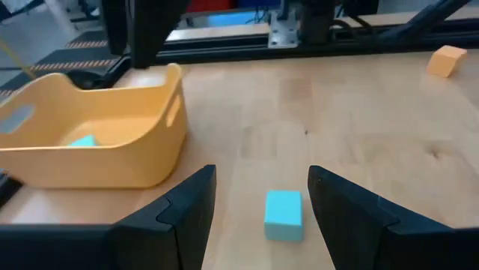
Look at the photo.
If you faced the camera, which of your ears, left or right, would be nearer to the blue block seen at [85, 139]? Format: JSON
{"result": "right"}

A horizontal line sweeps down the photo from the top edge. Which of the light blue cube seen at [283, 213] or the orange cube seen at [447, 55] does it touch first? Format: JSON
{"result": "the orange cube"}

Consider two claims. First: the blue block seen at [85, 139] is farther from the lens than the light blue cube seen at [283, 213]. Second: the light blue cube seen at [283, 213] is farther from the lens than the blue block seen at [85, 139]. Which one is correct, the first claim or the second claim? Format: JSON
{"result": "the first claim"}

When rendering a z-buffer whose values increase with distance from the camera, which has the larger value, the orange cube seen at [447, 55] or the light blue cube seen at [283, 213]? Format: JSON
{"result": "the orange cube"}

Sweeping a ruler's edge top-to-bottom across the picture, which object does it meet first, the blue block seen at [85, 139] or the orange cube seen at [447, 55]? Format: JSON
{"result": "the orange cube"}

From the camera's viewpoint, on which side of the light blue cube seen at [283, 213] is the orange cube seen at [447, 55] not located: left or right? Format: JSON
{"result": "left"}

